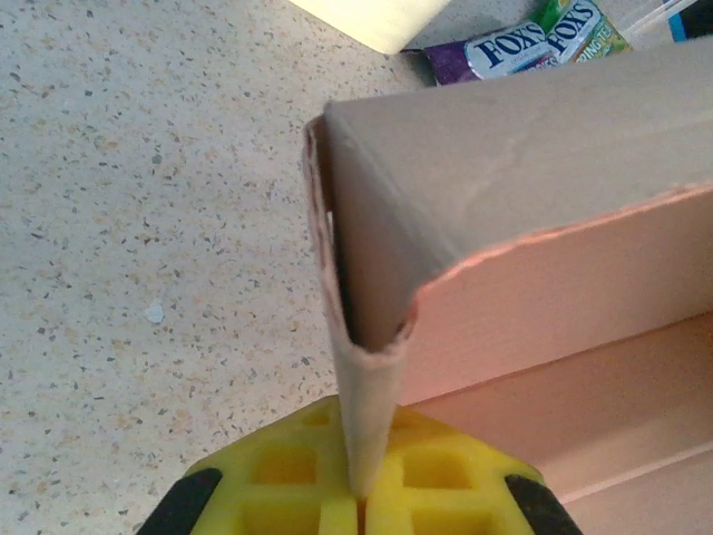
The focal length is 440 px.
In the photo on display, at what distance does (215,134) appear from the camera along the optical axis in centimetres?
21.7

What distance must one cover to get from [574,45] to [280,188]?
315 millimetres

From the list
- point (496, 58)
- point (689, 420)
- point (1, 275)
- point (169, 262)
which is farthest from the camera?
point (496, 58)

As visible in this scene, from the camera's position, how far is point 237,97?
0.748 feet

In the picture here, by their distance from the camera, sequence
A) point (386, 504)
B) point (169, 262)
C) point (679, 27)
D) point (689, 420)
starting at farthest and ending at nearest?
point (679, 27) > point (169, 262) > point (689, 420) > point (386, 504)

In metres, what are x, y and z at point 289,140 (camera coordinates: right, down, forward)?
(-0.037, -0.069, 0.238)

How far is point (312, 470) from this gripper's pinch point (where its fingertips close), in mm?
23

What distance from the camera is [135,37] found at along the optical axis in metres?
0.207

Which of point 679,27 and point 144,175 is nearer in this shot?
point 144,175

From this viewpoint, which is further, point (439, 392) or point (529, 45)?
point (529, 45)

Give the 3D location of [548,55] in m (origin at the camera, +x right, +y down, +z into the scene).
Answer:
(0.141, -0.155, 0.314)

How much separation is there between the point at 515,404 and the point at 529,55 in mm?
266

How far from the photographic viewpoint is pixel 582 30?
0.384 meters

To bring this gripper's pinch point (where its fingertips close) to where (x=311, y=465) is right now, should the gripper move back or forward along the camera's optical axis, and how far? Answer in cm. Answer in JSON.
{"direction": "back", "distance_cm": 2.0}

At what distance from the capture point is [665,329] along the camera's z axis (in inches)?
5.91

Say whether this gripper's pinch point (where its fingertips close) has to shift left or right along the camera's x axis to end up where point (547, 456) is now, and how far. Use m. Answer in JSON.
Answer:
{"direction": "right", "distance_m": 0.054}

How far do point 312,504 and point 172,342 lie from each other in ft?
0.488

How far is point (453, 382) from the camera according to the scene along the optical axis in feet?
0.439

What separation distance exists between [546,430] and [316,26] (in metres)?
0.254

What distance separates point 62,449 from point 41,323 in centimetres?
4.8

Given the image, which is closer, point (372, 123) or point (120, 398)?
point (372, 123)

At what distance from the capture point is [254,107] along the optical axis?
0.760 ft

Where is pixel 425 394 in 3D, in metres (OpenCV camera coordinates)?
(0.021, 0.039, 0.133)

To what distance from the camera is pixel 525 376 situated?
0.139 metres

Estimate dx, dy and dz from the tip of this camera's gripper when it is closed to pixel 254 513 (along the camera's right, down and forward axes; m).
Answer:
(-0.015, -0.001, -0.035)

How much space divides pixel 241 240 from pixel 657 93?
0.579ft

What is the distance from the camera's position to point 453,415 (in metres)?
0.133
